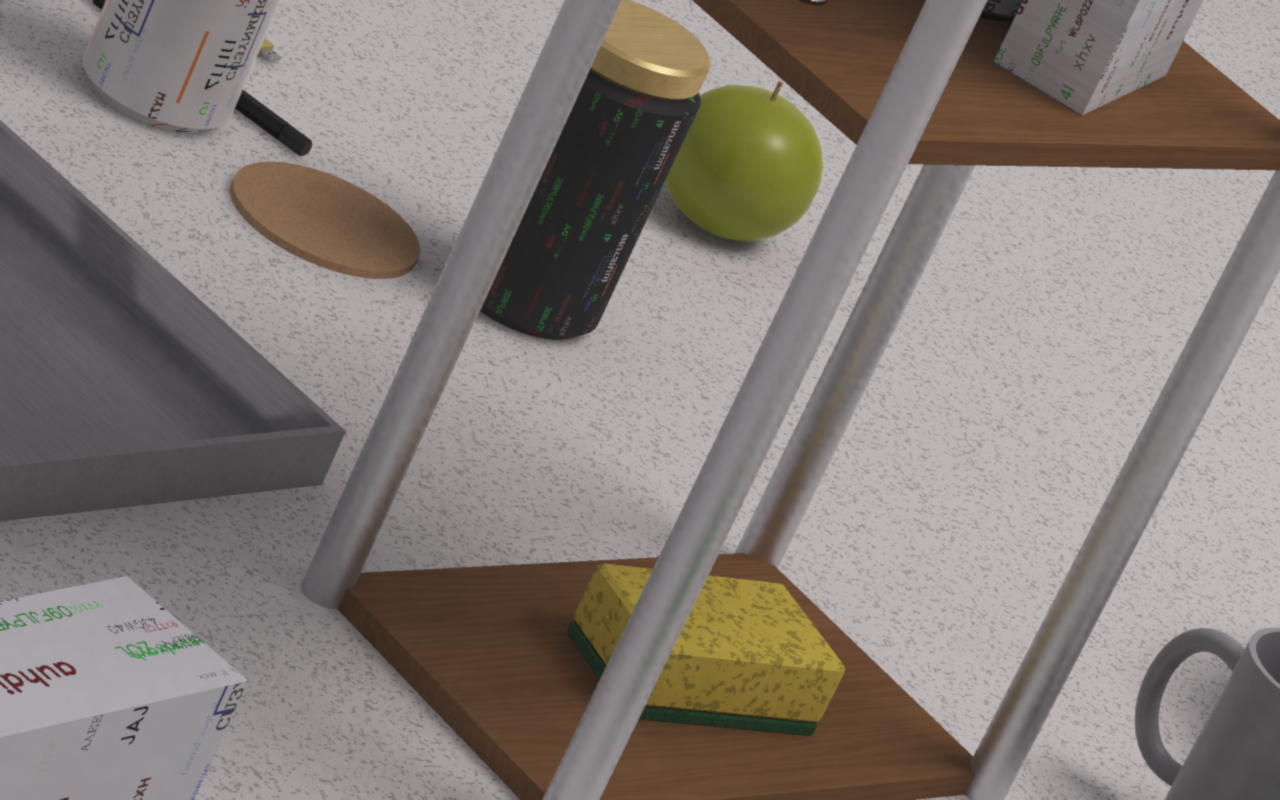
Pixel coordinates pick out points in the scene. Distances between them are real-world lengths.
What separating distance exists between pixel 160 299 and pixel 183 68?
7.69 inches

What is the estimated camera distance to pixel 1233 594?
8.687 feet

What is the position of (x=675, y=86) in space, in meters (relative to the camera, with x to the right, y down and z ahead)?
(0.015, -0.135, 2.530)

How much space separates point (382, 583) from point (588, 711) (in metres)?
0.153

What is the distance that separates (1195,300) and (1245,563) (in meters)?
0.280

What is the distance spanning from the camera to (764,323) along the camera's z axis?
2695 mm

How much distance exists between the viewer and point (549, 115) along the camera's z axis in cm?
219.8

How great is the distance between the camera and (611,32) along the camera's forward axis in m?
2.534

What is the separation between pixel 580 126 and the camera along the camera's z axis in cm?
253.2

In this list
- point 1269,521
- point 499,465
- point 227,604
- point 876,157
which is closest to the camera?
point 876,157

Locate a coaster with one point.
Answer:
[325,220]

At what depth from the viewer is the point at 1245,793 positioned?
235.0 cm

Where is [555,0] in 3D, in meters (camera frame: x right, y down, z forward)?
(-0.042, -0.199, 2.931)

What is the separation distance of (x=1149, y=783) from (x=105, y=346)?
18.46 inches

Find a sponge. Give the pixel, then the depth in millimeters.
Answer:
(720,653), 2293 millimeters

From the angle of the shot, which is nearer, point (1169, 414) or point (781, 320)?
point (781, 320)

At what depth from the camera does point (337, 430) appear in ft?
7.759

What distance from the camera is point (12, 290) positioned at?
240.9cm

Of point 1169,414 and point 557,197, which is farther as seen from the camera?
point 557,197
